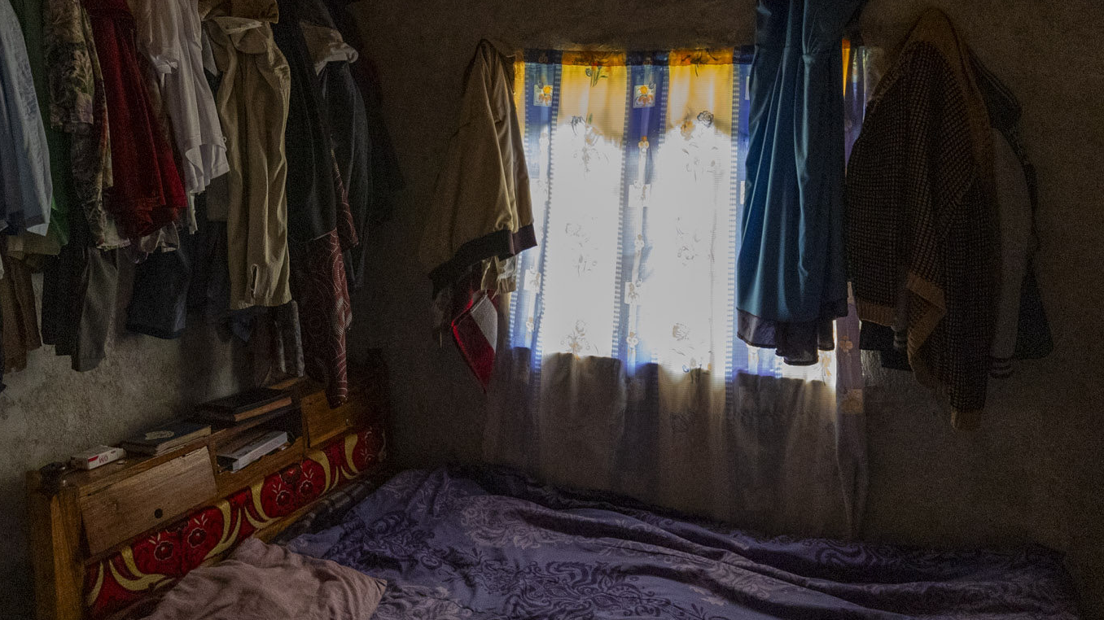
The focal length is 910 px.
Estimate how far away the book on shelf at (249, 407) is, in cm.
260.7
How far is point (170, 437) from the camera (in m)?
2.324
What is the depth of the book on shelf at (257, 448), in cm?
252.9
